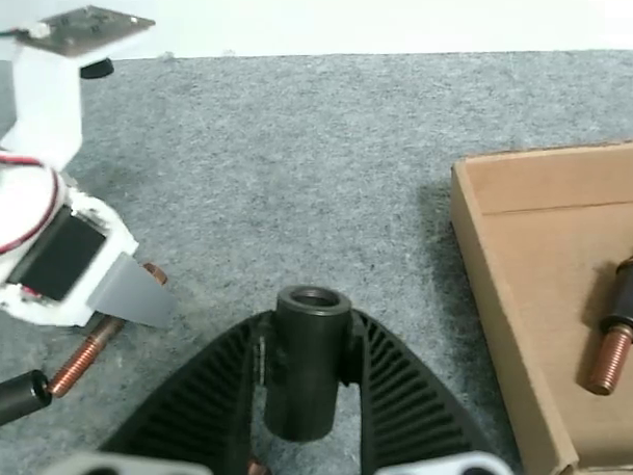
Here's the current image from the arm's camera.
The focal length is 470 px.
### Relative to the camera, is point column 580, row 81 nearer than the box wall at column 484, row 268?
no

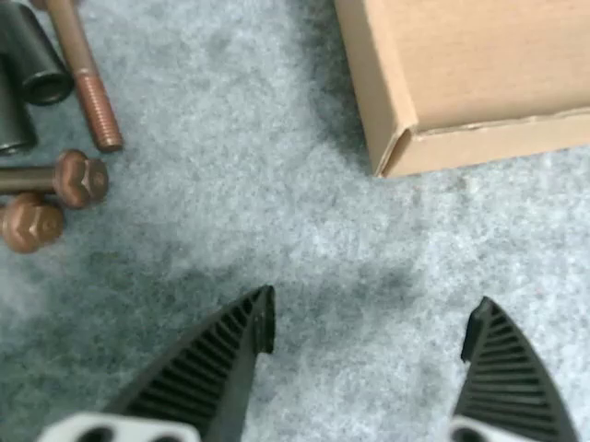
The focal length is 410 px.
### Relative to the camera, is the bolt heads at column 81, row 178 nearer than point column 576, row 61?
yes

